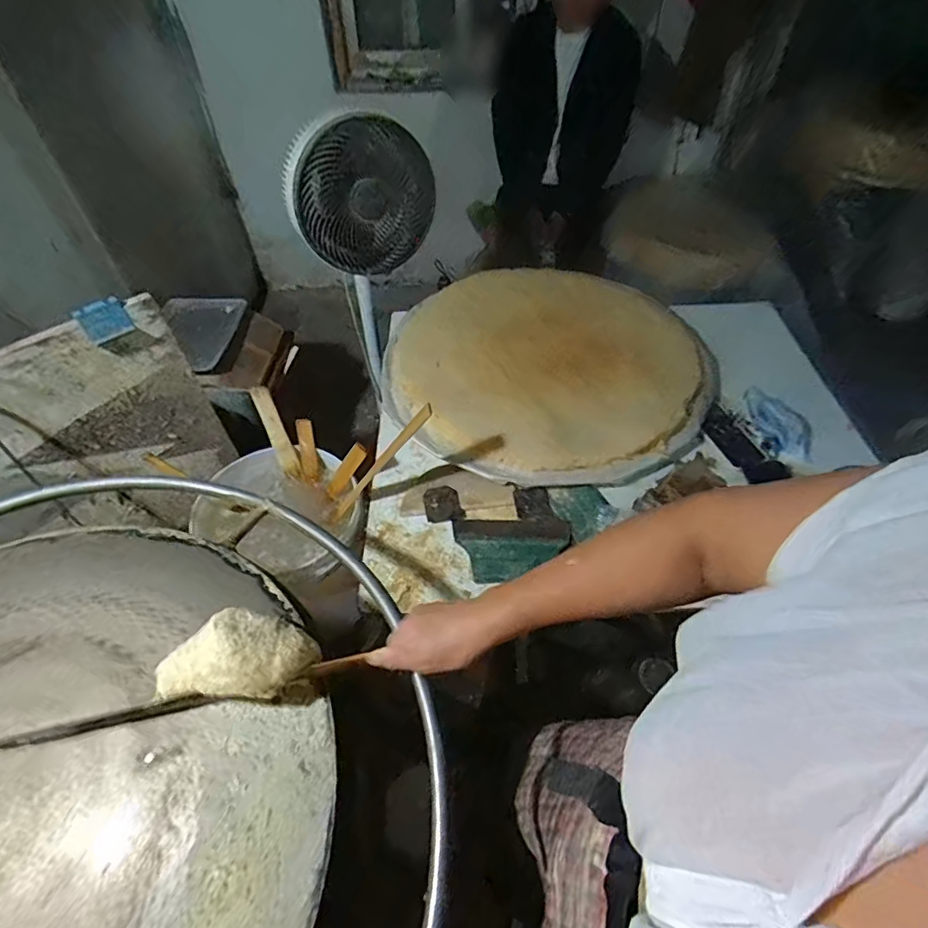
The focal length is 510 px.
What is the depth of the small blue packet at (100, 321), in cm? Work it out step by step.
Edge pixels: (82, 331), (126, 310)
Real size ≈ 7.8 cm
Apparent size = √((126 − 82)² + (331 − 310)²) = 49 px
Depth = focal length × real size ÷ apparent size = 510 × 7.8 ÷ 49 = 81.2 cm
